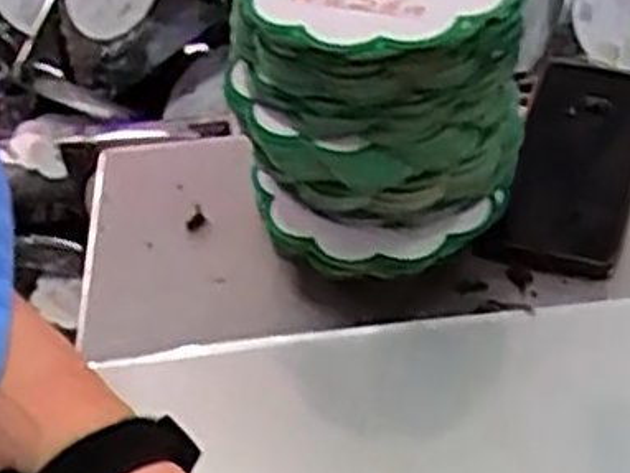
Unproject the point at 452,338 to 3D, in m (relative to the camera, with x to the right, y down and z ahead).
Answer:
(0.075, 0.056, 0.566)

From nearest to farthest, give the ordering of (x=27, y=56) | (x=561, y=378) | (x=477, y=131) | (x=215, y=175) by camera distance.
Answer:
1. (x=477, y=131)
2. (x=561, y=378)
3. (x=215, y=175)
4. (x=27, y=56)

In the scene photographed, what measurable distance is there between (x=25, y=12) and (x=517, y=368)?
916 mm

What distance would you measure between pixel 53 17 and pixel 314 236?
0.818 meters

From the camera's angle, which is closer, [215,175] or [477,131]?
[477,131]

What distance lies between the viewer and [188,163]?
657 millimetres

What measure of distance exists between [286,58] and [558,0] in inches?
27.65

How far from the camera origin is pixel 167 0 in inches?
45.03

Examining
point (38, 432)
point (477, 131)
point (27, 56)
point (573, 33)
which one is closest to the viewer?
point (38, 432)

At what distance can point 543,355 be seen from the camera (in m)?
0.566

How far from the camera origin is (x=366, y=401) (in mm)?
655

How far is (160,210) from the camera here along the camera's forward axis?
2.093 ft

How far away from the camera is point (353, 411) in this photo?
0.671 m

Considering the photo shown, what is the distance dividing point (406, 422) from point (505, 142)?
8.53 inches

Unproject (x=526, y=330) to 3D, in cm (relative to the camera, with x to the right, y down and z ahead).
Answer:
(11.4, 5.0, 55.2)

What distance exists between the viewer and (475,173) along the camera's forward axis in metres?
0.520

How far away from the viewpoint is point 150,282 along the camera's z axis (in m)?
0.600

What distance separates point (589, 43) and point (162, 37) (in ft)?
1.540

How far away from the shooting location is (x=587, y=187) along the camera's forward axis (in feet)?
1.891

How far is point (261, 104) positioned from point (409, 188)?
0.273ft

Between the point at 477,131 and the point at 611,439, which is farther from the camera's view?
the point at 611,439

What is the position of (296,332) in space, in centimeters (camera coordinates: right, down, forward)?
(-1.0, 5.1, 55.6)

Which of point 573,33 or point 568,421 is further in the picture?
point 573,33
